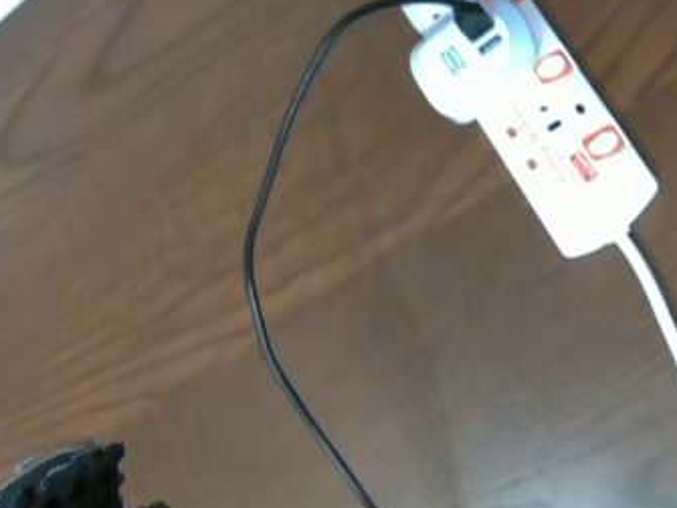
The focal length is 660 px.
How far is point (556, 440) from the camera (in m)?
0.39
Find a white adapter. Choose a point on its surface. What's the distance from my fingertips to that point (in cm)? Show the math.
Where the fingertips would meet: pixel (420, 477), depth ≈ 9.5 cm
White adapter: pixel (502, 77), depth ≈ 36.1 cm
Forward = object depth − fingertip depth = 36.1 − 9.5 = 26.6 cm
Right of the fingertips ≈ 4.4 cm
Down from the fingertips ≈ -12.2 cm
Distance = √(forward² + right² + down²) = √(26.6² + 4.4² + (-12.2)²) = 29.6 cm
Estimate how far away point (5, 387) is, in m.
0.52
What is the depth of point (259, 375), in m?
0.45
